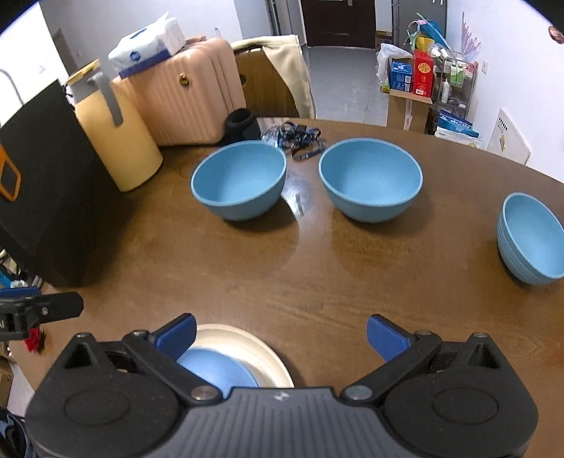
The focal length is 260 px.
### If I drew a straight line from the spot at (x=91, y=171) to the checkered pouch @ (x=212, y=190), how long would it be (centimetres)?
not in frame

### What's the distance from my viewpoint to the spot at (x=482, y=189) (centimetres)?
approx. 38.8 cm

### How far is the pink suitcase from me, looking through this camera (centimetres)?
approx. 44.7 cm

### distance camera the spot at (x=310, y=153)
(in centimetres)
approx. 48.6 cm

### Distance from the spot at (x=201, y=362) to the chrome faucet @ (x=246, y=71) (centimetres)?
not in frame

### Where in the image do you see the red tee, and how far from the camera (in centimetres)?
not in frame

